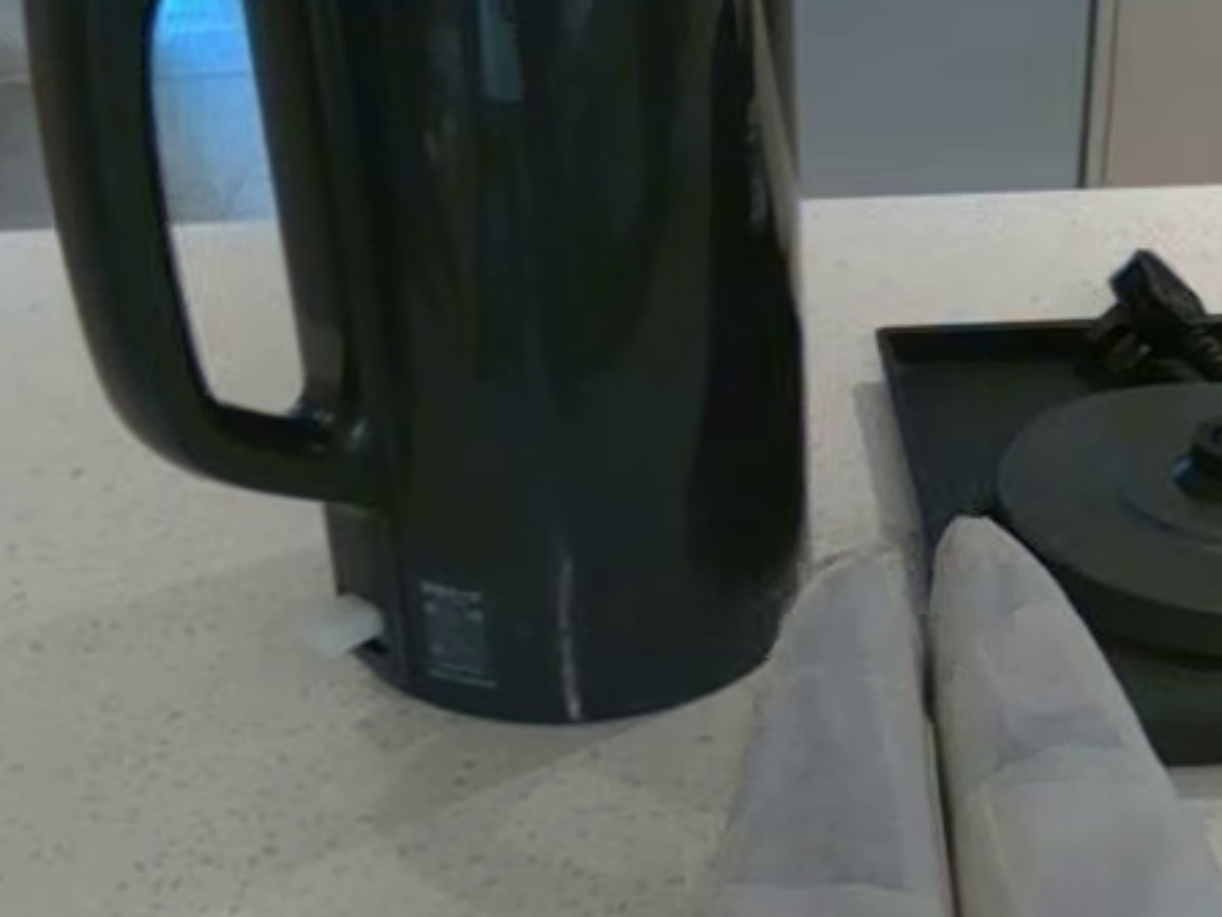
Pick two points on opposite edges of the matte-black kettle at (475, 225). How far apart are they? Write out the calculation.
Actual span ≈ 17.3 cm
Edge pixels: (62, 237), (795, 216)
Span in pixels = sqrt((795 - 62)^2 + (237 - 216)^2) = 733 px
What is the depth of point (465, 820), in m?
0.450
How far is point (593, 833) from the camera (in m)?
0.445
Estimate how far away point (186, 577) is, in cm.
54.7
